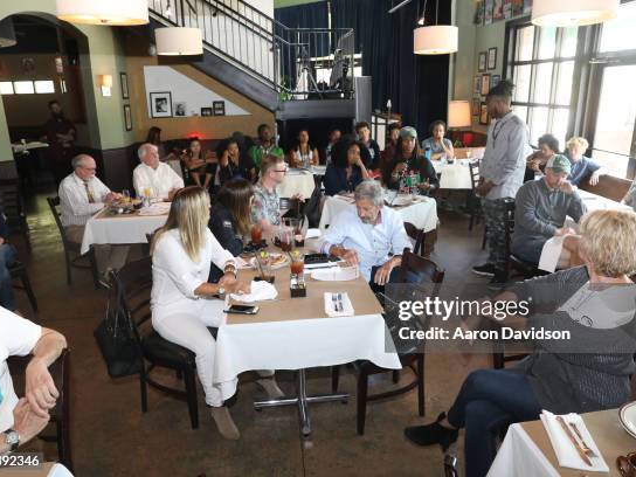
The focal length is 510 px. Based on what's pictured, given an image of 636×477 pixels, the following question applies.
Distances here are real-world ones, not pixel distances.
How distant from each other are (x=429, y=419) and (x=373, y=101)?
11.7 meters

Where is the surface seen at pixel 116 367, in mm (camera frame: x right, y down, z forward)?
(-1064, 682, 2679)

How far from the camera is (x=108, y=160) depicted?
890 cm

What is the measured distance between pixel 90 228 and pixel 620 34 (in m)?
6.59

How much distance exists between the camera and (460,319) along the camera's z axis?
4.33 meters

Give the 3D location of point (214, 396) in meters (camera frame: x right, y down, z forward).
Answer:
(-0.55, 0.85, 2.72)

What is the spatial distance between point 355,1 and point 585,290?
12.6 meters

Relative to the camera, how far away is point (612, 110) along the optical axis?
668 centimetres

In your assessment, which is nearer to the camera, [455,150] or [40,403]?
[40,403]

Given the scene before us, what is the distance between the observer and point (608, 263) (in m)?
2.00

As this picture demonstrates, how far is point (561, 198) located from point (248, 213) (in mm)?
2488

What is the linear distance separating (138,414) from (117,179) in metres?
6.95

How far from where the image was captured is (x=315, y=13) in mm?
14165

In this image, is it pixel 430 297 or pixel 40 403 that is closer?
pixel 40 403

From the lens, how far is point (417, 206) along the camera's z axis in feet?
16.2

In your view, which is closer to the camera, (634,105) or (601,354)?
(601,354)

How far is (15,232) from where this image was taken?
679 centimetres

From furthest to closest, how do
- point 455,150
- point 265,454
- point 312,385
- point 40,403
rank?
point 455,150
point 312,385
point 265,454
point 40,403

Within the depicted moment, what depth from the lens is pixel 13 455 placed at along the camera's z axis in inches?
65.7

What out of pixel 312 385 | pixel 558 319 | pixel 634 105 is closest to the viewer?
pixel 558 319

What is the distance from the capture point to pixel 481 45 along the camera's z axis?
9.47 meters

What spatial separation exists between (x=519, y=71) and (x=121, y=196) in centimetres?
693

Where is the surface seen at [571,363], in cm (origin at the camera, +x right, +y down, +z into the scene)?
(102, 50, 204)
